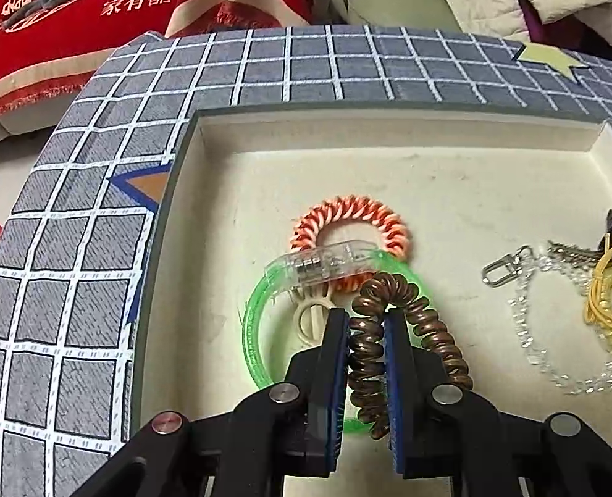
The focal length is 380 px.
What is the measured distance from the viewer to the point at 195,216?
19.2 cm

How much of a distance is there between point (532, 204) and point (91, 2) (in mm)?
1105

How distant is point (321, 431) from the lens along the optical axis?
0.234 ft

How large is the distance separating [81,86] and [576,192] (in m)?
1.088

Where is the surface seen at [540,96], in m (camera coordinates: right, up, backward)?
(0.210, 0.139, -0.280)

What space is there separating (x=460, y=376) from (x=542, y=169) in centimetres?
17.9

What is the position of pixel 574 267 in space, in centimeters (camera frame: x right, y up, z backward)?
(14.4, -1.3, -17.0)

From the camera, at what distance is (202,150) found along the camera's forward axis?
210 mm

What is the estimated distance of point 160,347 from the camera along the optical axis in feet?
0.458

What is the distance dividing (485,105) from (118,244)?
23.5cm

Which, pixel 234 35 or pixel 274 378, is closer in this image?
pixel 274 378

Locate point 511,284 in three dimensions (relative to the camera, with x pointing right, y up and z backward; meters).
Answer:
(0.100, -0.019, -0.168)

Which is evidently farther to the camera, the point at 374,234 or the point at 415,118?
the point at 415,118

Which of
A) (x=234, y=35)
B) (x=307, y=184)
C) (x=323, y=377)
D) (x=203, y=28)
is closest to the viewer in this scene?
(x=323, y=377)

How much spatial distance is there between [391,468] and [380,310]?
65 millimetres

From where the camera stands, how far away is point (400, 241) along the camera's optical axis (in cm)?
17.4

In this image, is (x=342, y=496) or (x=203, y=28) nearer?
(x=342, y=496)

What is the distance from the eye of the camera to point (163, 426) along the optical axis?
0.230 feet

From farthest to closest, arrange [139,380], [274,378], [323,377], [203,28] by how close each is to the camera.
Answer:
1. [203,28]
2. [274,378]
3. [139,380]
4. [323,377]

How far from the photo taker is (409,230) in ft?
0.622

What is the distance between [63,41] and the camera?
74.6cm

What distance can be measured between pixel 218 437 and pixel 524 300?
0.503 feet

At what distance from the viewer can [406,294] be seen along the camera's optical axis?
130mm
